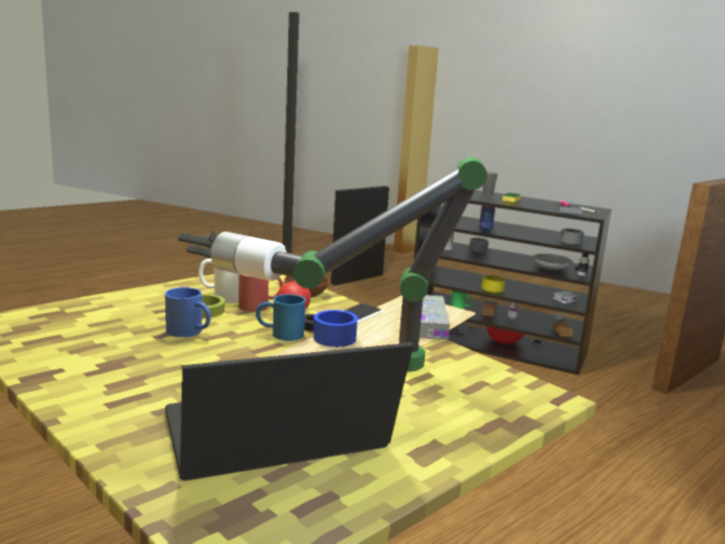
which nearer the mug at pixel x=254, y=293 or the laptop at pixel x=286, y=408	the laptop
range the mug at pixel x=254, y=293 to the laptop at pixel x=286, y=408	66.3 centimetres
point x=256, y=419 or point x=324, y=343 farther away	point x=324, y=343
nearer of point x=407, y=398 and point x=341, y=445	point x=341, y=445
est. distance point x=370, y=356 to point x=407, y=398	30.5 centimetres
